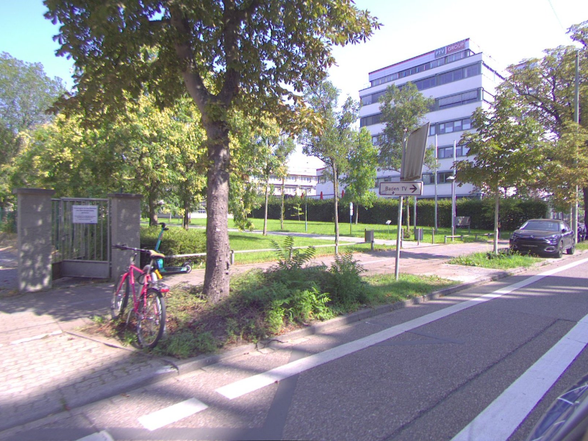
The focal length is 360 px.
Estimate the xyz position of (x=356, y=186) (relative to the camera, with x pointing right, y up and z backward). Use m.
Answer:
(7.14, 3.74, -42.41)

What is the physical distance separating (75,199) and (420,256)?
434 inches

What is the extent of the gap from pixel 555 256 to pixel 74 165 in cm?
1817

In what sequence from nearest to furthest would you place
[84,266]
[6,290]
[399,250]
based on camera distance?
1. [6,290]
2. [84,266]
3. [399,250]

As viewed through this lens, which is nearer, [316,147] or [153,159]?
[153,159]

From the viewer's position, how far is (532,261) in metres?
12.3

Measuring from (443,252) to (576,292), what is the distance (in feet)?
23.5

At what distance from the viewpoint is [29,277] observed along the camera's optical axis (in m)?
6.72

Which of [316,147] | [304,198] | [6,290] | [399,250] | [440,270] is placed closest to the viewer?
[6,290]

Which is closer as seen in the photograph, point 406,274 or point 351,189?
point 406,274

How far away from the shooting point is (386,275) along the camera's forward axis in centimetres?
890

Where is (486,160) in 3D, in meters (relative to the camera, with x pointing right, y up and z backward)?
(6.45, 1.95, -12.55)

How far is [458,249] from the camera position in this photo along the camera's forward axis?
52.2ft

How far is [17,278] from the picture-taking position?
679 cm

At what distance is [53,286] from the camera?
7.02 metres

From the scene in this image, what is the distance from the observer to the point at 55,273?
791cm

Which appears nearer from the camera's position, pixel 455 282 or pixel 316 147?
pixel 455 282

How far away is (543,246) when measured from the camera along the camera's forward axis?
15.2 metres

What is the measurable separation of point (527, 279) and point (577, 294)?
1708 mm

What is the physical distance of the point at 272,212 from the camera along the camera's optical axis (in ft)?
203

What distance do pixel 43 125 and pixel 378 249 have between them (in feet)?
41.1

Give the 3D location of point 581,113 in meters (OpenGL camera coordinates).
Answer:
(16.83, 6.03, -22.16)

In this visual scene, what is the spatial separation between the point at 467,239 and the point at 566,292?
14475 mm
